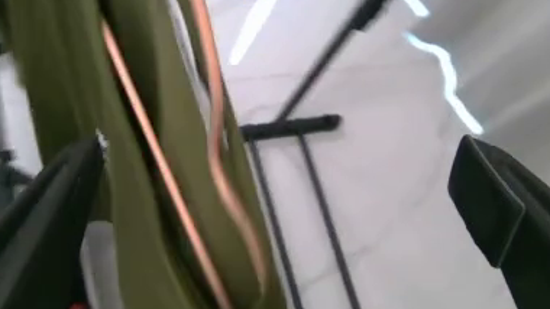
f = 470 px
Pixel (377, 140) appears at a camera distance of 1.4m.
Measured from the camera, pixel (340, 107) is 1.4m away.
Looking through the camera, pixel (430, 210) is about 1.3m away.
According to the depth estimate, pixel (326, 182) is 1.3m from the camera.
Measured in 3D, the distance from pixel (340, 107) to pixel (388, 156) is 0.2m.
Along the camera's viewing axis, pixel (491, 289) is 1.3m out.
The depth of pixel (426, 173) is 1.4m.
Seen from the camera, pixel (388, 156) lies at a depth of 1.4m.
